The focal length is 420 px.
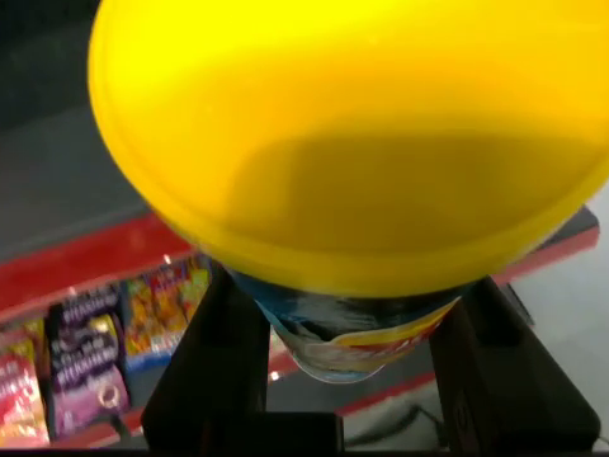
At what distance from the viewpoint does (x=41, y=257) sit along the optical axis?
289 millimetres

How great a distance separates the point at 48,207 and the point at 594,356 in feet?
4.377

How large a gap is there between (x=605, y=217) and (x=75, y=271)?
62.08 inches

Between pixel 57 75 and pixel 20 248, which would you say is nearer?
pixel 20 248

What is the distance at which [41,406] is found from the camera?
0.638 metres

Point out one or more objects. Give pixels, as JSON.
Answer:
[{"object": "yellow lid", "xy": [366, 140]}]

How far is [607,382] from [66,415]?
4.182ft

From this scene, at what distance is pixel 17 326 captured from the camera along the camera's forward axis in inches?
27.24

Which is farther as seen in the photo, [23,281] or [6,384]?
[6,384]

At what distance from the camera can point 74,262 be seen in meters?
0.296

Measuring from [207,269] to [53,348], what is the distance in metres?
0.285

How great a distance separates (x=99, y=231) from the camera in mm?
292

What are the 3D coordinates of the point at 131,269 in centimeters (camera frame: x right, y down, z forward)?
(-12.9, 3.1, 30.9)

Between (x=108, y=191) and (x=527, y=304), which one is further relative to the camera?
(x=527, y=304)

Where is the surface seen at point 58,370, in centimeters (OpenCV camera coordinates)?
(-39.7, 22.9, 66.7)

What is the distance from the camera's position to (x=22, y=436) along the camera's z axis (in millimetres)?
621

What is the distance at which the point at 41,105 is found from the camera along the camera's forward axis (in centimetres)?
38.1

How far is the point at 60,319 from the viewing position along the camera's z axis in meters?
0.713
